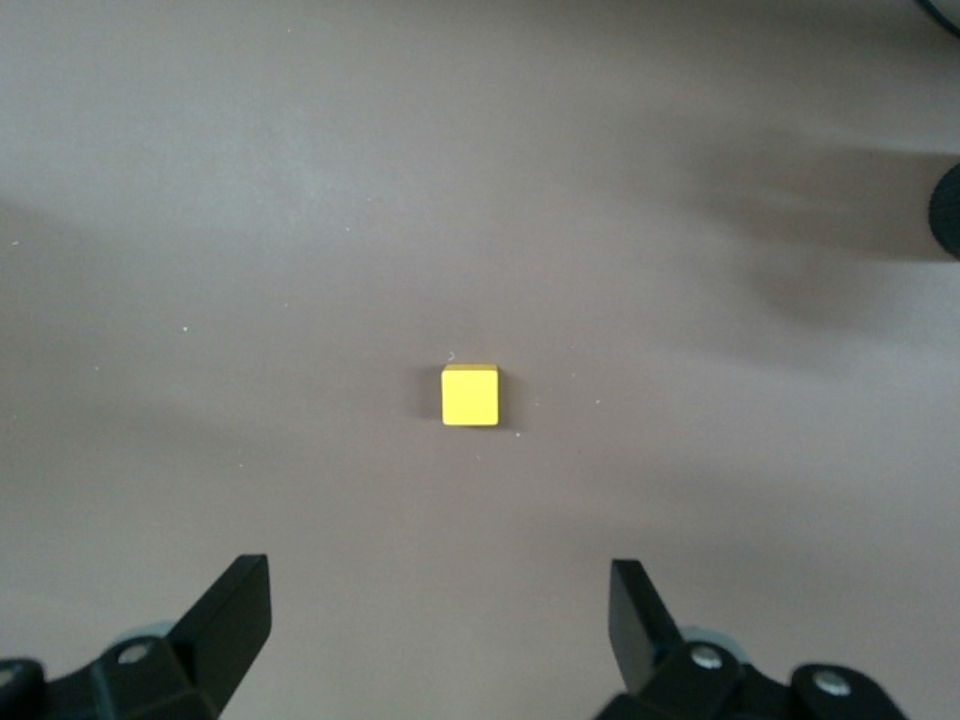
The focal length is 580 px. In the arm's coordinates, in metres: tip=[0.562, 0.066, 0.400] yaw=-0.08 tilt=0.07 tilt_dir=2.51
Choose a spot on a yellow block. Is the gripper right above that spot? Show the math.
Yellow block: pixel (468, 396)
Spot straight below the gripper: (490, 397)
Gap right in the image ≈ -0.020 m
Gap up in the image ≈ 0.000 m
Image right, in the arm's axes = (cos(yaw), sin(yaw)) = (cos(-0.08), sin(-0.08)) = (0.997, -0.080)
Image up, in the arm's axes = (-sin(yaw), cos(yaw)) = (0.080, 0.997)
Move = gap right · image right + gap up · image up = -0.020 · (0.997, -0.080) + 0.000 · (0.080, 0.997) = (-0.020, 0.002) m
New position = tip + move = (0.562, 0.066) + (-0.020, 0.002) = (0.542, 0.068) m
Distance to move = √((-0.020)² + 0.002²) = 0.02010 m
Lined up (within 0.02 m)? 0.02010 ≥ 0.02, so no
